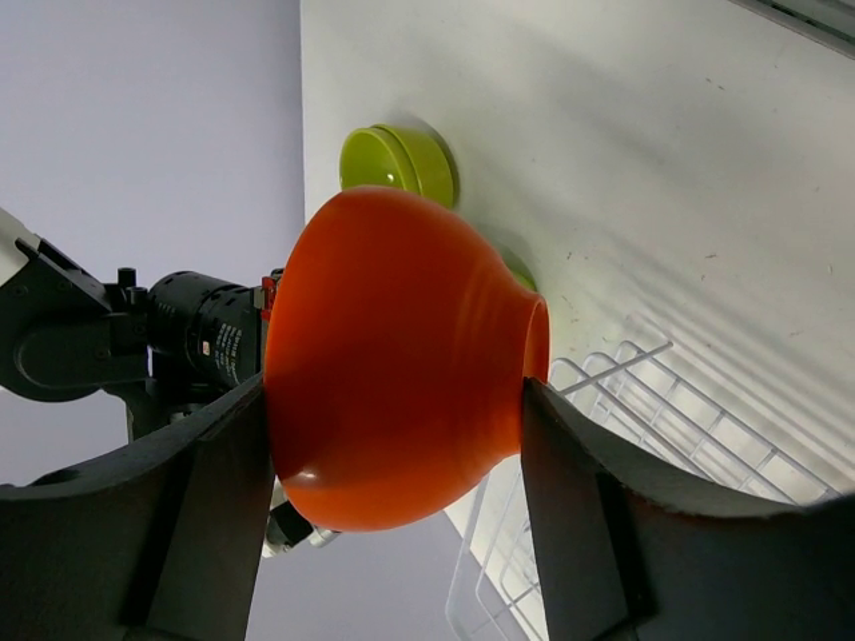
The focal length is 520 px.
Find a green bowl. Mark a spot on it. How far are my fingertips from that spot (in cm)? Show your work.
Where the fingertips would meet: at (404, 386), depth ≈ 14.9 cm
Green bowl: at (425, 154), depth ≈ 43.6 cm
Ahead = object depth − fingertip depth = 43.6 − 14.9 = 28.7 cm
Right of the fingertips ≈ 0.6 cm
Down from the fingertips ≈ -15.9 cm
Straight-line distance = √(ahead² + right² + down²) = √(28.7² + 0.6² + (-15.9)²) = 32.8 cm
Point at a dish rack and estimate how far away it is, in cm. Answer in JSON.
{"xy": [631, 390], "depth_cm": 38.2}
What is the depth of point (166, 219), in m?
0.747
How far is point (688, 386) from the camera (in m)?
0.324
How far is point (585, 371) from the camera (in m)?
0.417
